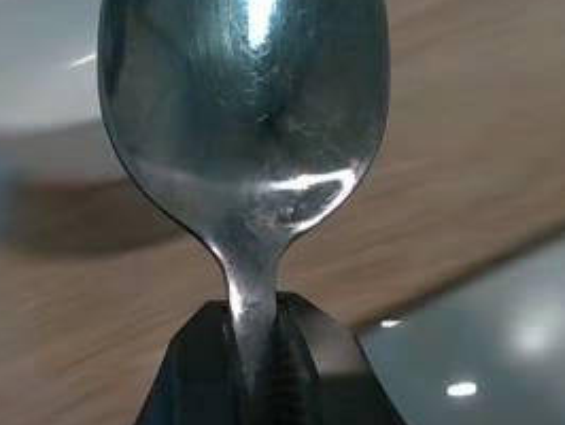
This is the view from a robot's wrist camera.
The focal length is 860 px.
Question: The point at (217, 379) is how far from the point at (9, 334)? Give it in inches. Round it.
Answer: 8 inches

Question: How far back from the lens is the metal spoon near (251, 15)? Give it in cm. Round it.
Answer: 12 centimeters

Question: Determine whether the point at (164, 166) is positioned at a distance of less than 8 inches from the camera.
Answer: yes

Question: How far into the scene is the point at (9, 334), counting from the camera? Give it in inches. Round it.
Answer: 10 inches

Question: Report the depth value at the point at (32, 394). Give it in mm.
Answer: 239 millimeters

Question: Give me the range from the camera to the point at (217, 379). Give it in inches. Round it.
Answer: 3 inches

